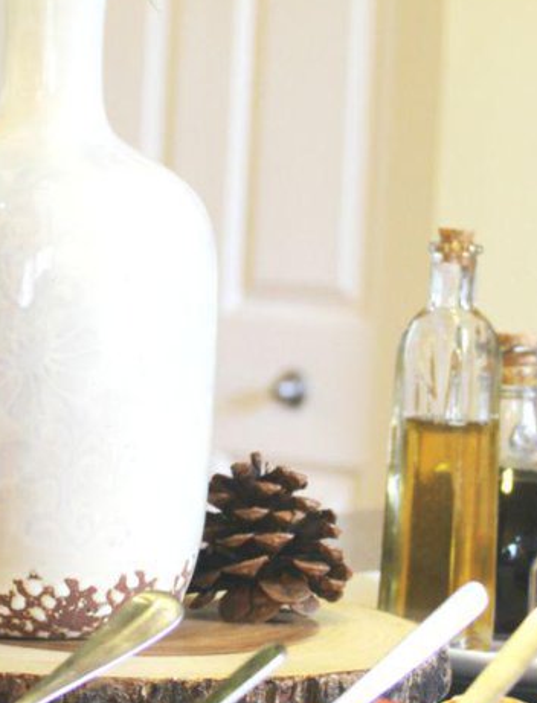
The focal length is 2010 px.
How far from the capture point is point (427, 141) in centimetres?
316

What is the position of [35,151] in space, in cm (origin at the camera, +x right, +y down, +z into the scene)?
(-12, -10, 100)

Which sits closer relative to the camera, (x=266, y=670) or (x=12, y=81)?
(x=266, y=670)

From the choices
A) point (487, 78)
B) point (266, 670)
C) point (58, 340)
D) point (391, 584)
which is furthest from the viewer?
point (487, 78)

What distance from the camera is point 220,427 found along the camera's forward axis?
337cm

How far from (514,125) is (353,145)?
30 centimetres

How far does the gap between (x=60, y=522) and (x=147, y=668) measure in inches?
3.7

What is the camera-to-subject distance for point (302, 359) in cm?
330

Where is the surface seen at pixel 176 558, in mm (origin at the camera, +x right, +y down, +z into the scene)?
(-46, 104, 1006)

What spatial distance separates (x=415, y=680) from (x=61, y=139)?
0.32m

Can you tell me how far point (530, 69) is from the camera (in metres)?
3.04

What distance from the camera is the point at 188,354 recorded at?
99 centimetres

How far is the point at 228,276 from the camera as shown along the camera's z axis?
132 inches

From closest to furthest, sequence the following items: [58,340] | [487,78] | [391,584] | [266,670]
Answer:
[266,670] → [58,340] → [391,584] → [487,78]

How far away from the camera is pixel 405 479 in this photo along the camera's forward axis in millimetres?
1226

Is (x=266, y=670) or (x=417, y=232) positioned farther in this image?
(x=417, y=232)

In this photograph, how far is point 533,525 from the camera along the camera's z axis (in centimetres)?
128

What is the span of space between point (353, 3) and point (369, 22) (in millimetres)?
41

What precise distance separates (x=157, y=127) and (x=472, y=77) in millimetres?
614

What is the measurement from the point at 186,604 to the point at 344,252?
7.14 feet

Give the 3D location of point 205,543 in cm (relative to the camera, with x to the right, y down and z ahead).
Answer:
(-3, 11, 111)

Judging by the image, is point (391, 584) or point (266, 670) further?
point (391, 584)

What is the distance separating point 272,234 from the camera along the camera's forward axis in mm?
3312
